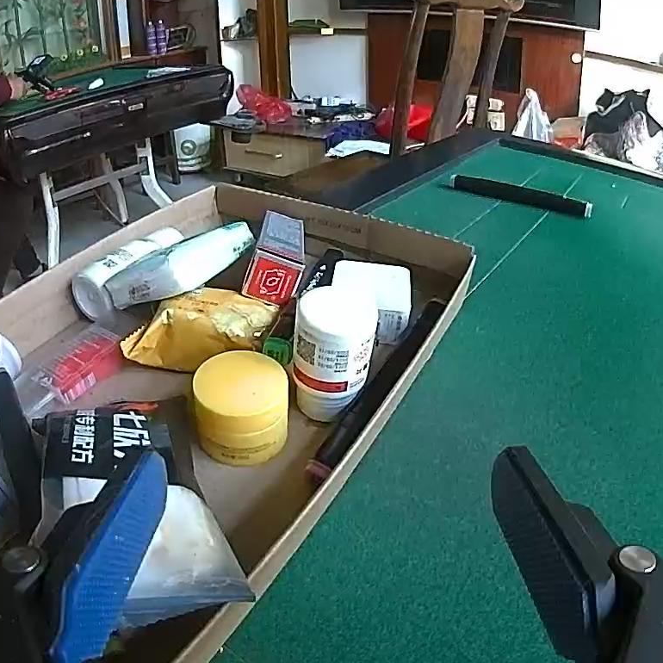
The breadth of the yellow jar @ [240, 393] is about 4.0 centimetres.
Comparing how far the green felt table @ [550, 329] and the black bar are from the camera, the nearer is the green felt table.
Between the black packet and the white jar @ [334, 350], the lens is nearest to the black packet.
